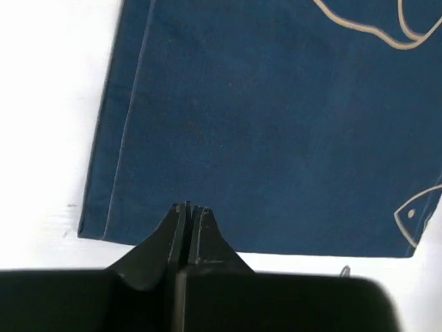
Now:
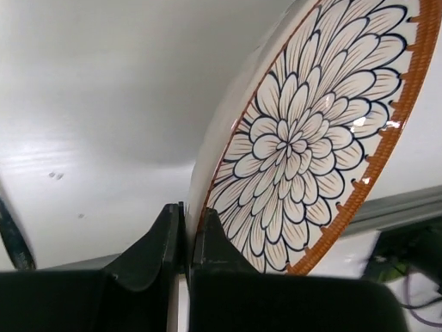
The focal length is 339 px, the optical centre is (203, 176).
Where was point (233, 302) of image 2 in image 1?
on the gripper
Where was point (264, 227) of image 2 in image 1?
out of view
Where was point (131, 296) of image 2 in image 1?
on the gripper
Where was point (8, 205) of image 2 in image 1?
out of view
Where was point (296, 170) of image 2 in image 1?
out of view
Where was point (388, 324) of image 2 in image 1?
on the gripper
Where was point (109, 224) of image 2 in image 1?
out of view
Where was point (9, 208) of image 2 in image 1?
out of view
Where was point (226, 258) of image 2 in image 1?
on the gripper
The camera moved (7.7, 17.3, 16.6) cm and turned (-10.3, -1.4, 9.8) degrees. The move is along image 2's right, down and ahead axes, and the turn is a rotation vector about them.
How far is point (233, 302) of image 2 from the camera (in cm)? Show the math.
Match in image 1: it moves with the camera, so can't triangulate
Depth ≈ 3.3 cm
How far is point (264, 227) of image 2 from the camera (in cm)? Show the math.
Match in image 1: out of view, so can't triangulate
Depth ≈ 21.6 cm
